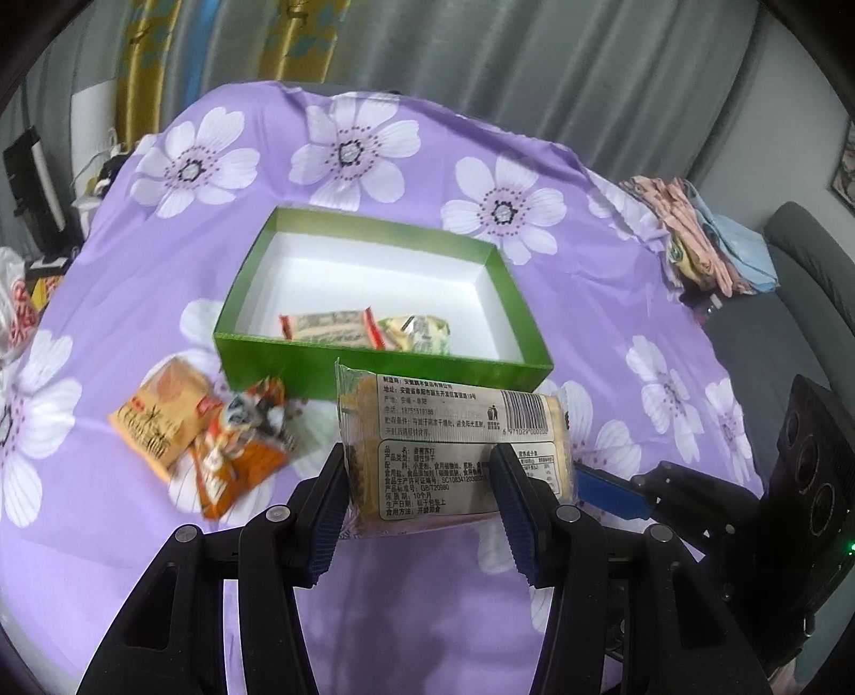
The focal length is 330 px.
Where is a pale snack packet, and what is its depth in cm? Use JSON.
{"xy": [420, 440], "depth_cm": 11.0}
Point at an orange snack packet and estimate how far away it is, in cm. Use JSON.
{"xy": [170, 409], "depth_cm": 18.1}
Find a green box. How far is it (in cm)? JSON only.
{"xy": [304, 254], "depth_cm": 36.0}
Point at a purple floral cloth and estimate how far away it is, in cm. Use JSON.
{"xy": [437, 611], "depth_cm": 17.6}
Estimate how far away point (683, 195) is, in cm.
53.8
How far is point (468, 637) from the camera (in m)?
0.166
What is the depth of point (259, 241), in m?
0.270
